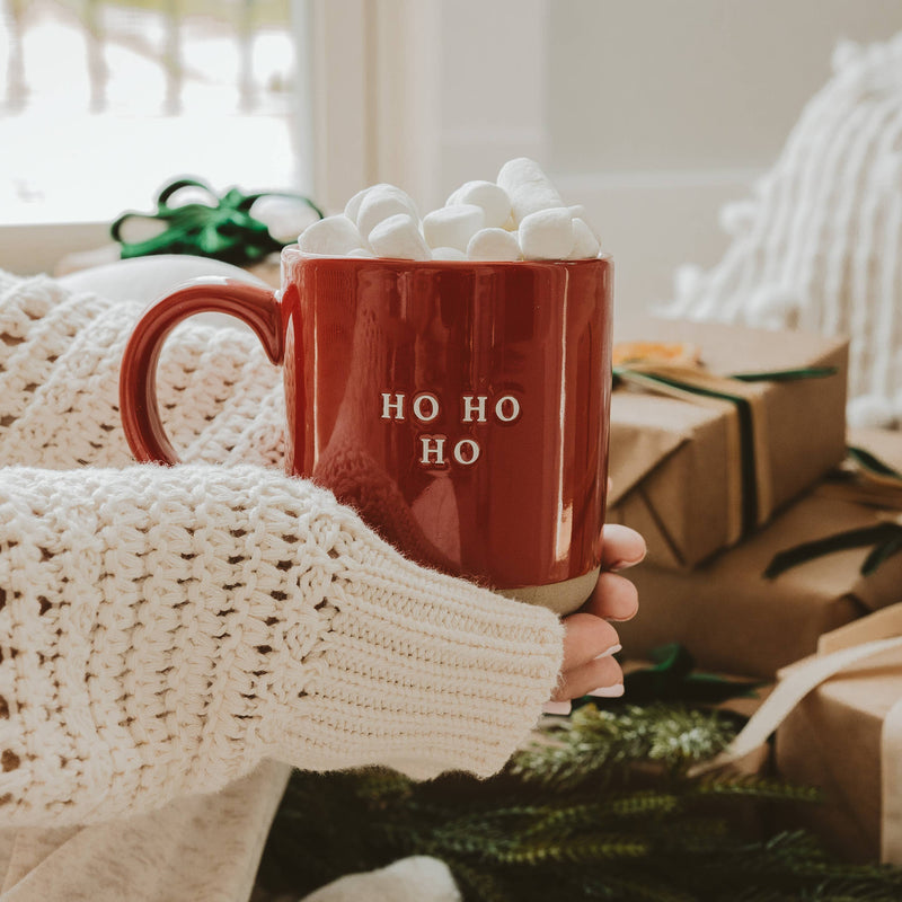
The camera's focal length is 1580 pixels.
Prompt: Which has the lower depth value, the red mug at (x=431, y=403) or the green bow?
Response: red mug

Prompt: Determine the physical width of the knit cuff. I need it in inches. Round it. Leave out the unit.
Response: 3

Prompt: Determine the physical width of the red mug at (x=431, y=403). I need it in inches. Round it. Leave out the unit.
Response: 3

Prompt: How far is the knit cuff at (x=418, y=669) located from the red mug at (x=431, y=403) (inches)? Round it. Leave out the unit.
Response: 3

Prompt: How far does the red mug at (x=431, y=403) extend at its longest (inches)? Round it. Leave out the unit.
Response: 5

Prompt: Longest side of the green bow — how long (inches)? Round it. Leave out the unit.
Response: 3

